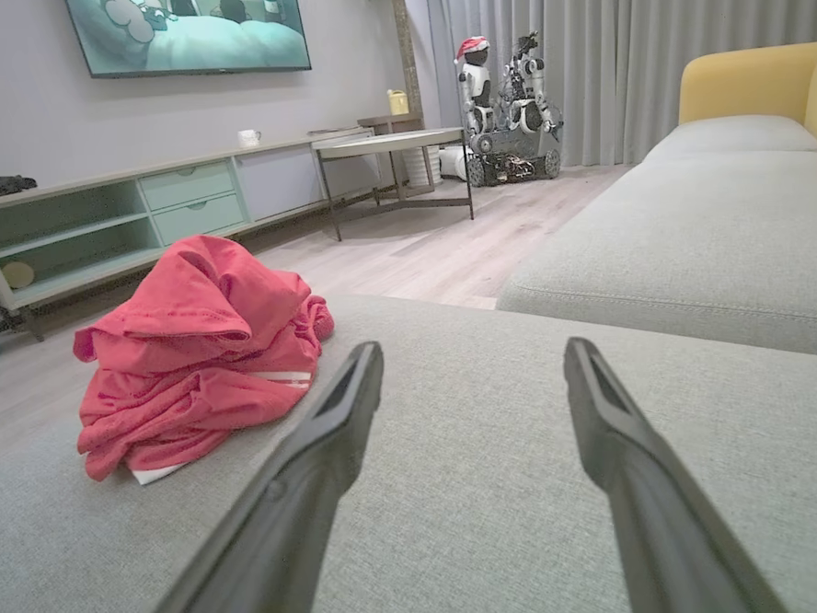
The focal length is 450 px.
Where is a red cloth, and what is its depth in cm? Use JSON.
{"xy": [223, 319], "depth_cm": 28.1}
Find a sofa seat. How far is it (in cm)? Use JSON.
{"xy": [738, 248], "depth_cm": 58.9}
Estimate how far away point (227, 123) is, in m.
2.334
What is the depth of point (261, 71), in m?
2.434
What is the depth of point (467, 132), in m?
3.656
